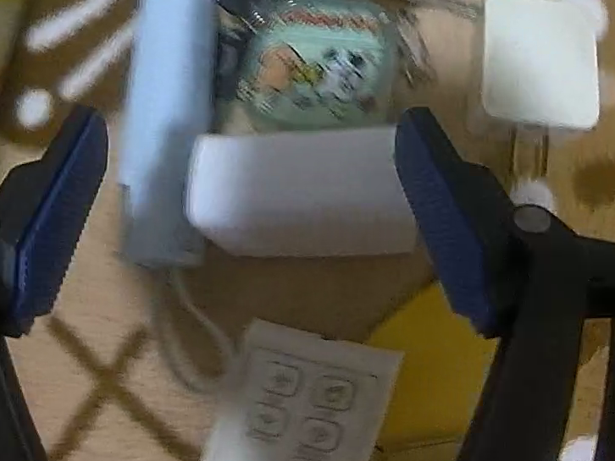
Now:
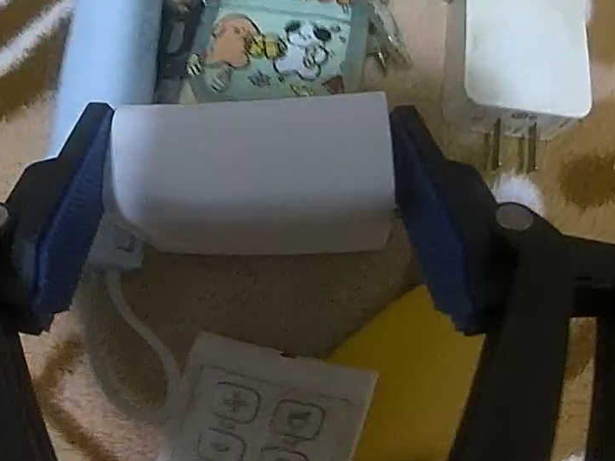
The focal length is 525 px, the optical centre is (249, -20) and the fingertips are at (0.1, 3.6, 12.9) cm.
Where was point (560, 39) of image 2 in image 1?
[570, 57]
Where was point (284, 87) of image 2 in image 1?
[323, 109]
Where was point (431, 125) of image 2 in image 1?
[453, 135]
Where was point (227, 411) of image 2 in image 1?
[274, 387]
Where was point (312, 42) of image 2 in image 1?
[347, 68]
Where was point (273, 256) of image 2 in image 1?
[316, 253]
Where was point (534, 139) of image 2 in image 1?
[547, 146]
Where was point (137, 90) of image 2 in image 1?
[196, 111]
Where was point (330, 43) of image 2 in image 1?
[363, 68]
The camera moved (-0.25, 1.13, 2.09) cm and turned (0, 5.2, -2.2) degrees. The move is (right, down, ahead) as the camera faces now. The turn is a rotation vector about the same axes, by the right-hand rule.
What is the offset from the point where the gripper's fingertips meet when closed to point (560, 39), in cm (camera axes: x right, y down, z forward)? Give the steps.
Match in image 1: (570, 57)
Lens distortion: too large to triangulate
Estimated depth ≈ 14.3 cm
Right of the camera ≈ 9.8 cm
Down from the camera ≈ 1.9 cm
Offset = (right, down, depth) - fingertips = (9.8, 1.9, 14.3) - (0.1, 3.6, 12.9) = (9.7, -1.7, 1.4) cm
Is that point where the fingertips would close? no
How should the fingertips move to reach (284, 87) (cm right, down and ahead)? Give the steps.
Match in image 1: (323, 109)
Lens distortion: too large to triangulate
Estimated depth ≈ 14.3 cm
Right of the camera = (x - centre x) · depth / focal length = (284 - 249) · 14.3 / 525 = 1.0 cm
Down from the camera = (y - centre y) · depth / focal length = (87 - (-20)) · 14.3 / 525 = 2.9 cm
Offset = (right, down, depth) - fingertips = (1.0, 2.9, 14.3) - (0.1, 3.6, 12.9) = (0.9, -0.7, 1.4) cm
Is that point where the fingertips would close? no
